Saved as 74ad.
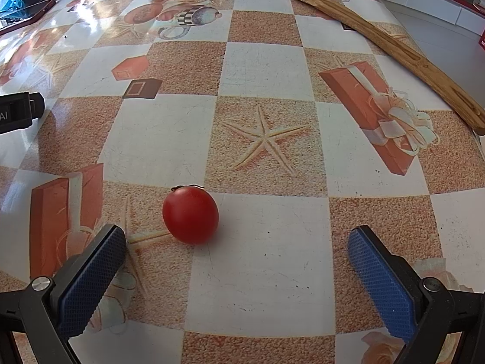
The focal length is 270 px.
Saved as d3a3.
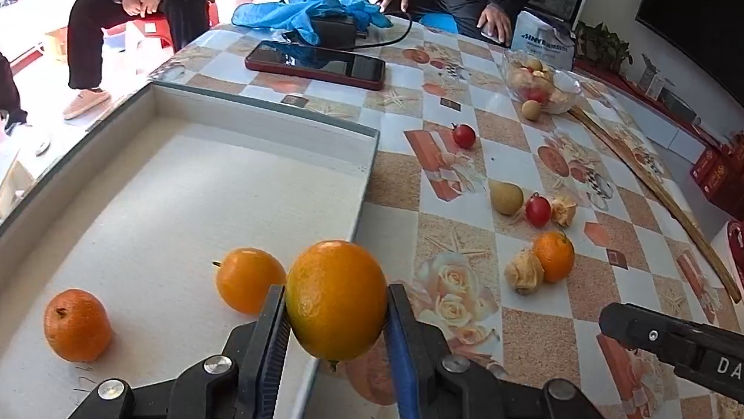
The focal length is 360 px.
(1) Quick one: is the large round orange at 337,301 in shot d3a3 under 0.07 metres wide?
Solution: yes
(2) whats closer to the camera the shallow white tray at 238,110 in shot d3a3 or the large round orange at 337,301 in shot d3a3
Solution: large round orange
